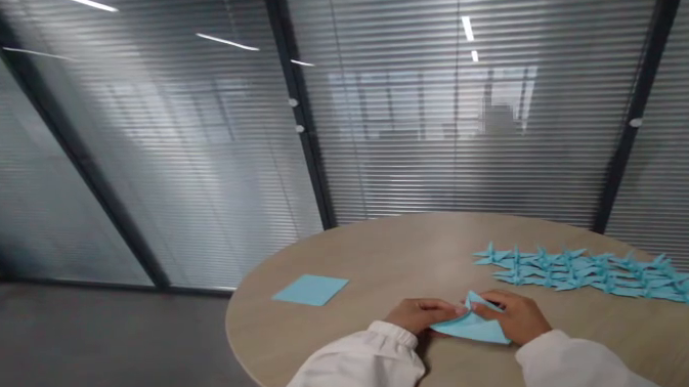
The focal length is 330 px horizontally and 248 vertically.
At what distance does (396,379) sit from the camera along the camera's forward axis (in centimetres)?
30.4

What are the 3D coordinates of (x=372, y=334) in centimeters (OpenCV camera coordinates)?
(2.6, 20.4, 33.3)

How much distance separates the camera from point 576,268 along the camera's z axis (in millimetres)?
522

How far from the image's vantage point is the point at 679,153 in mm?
886

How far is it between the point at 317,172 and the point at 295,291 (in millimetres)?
899

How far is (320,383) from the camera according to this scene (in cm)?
28.6

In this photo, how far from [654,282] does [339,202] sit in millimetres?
1263

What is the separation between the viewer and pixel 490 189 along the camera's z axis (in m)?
1.932

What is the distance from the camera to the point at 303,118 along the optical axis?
1363mm

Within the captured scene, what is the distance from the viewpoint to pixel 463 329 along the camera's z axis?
0.349 m

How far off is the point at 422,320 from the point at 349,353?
10.3cm

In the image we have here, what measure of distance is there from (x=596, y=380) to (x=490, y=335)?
0.124m

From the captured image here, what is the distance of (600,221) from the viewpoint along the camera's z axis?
3.383 ft

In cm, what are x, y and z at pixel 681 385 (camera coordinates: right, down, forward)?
(36.7, 27.5, 23.7)

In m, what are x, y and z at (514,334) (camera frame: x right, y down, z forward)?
(0.191, 0.213, 0.314)

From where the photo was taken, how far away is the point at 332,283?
606mm

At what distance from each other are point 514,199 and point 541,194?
0.634 ft

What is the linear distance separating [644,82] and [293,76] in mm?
1087
